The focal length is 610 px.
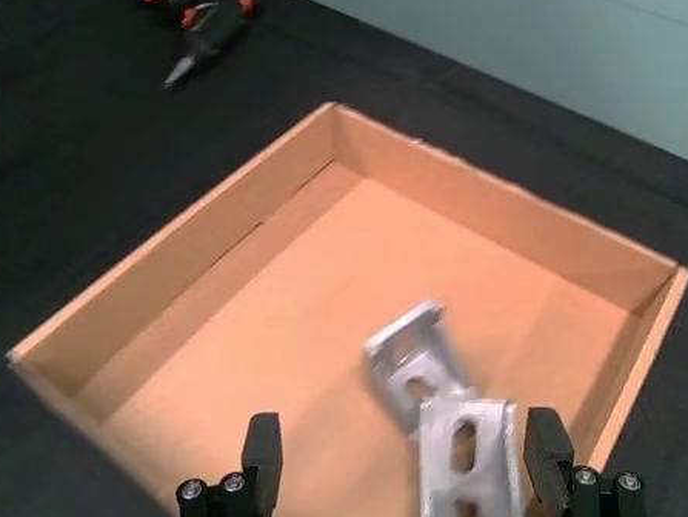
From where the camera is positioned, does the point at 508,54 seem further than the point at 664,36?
Yes

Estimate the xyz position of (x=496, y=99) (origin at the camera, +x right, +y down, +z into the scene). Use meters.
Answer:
(0.103, -0.108, 0.403)

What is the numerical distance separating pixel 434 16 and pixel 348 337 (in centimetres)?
59.0

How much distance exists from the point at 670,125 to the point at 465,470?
0.556m

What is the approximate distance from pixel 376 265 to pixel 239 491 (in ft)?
0.605

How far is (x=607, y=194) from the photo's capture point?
348 mm

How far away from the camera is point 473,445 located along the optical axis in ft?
0.766

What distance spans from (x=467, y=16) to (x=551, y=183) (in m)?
0.444

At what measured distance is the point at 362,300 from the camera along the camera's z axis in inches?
11.71

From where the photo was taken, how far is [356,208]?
336 millimetres

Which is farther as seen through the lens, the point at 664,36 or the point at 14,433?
the point at 664,36

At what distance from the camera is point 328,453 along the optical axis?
9.84 inches

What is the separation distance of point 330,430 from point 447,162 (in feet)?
0.471

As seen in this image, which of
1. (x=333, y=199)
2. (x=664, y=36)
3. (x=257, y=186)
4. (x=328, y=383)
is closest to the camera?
(x=328, y=383)

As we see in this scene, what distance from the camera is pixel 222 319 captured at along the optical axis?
0.950 ft

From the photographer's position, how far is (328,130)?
0.340 m

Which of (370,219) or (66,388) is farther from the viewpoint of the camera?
(370,219)

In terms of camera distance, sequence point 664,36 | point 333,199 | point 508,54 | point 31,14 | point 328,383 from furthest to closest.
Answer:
point 508,54
point 664,36
point 31,14
point 333,199
point 328,383

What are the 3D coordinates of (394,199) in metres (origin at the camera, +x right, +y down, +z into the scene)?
(0.029, -0.034, 0.341)

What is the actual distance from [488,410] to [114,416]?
0.154 metres

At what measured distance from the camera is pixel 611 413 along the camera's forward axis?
0.220 m

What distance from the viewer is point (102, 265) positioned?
312 millimetres

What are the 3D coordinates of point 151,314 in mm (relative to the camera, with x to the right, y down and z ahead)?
(-90, 26, 286)
